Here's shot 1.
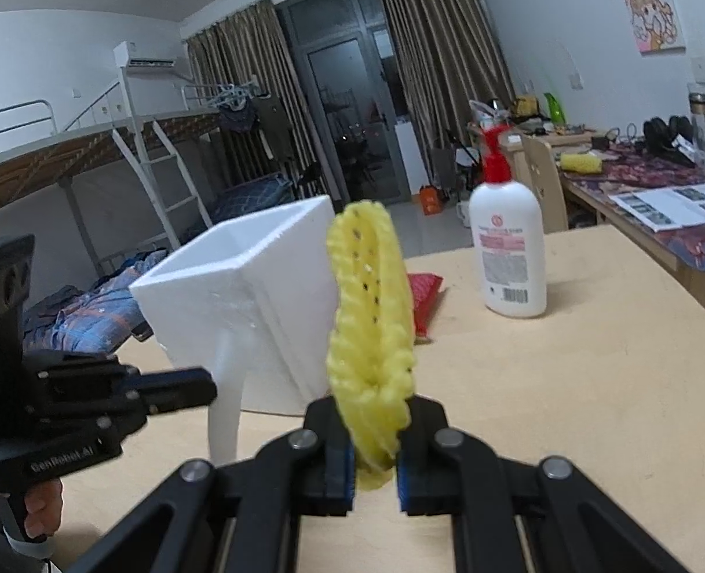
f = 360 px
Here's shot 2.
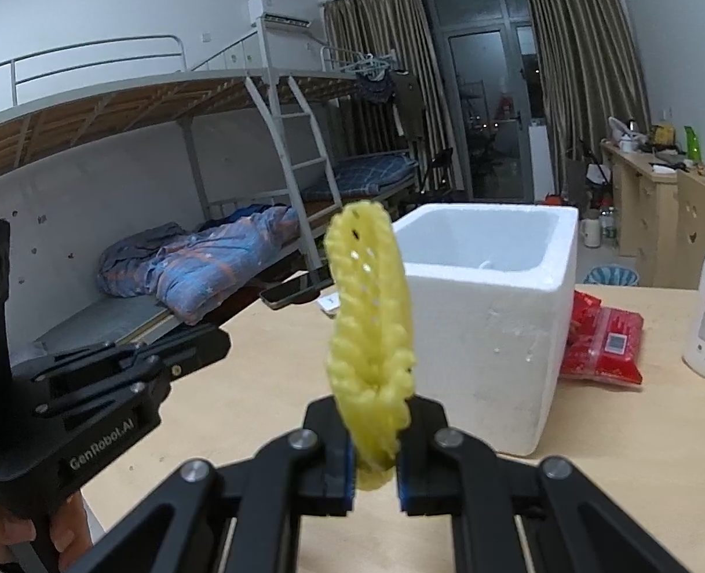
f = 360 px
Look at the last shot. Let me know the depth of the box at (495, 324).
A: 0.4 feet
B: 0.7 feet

B

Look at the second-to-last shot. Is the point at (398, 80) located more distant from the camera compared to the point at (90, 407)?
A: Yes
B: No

A

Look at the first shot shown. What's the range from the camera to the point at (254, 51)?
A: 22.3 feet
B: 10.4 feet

B

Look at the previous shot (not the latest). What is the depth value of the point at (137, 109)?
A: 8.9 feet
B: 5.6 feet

A

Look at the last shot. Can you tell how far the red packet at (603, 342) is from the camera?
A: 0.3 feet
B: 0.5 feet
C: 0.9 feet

C

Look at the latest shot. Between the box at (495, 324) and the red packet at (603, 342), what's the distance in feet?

0.6 feet

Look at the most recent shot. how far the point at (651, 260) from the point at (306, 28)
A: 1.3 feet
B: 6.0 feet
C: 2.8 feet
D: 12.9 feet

D

